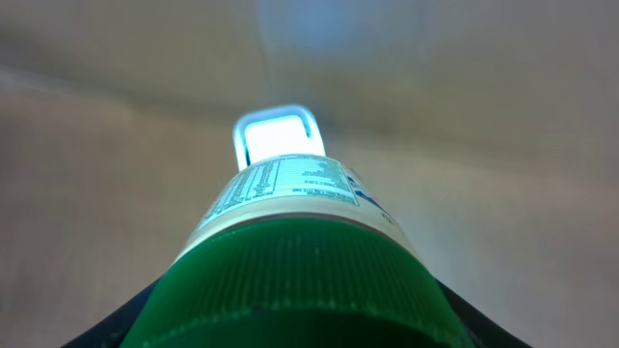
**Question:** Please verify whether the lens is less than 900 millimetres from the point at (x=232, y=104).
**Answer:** Yes.

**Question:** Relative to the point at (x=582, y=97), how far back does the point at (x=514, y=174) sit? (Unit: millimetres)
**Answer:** Approx. 86 millimetres.

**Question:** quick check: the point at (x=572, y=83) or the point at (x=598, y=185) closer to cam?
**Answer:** The point at (x=572, y=83).

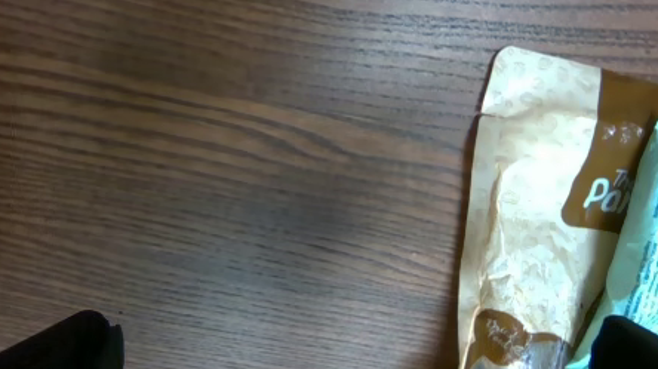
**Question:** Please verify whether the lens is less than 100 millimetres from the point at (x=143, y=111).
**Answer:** No.

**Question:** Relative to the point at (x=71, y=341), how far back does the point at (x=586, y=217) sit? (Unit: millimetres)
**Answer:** Approx. 106 millimetres.

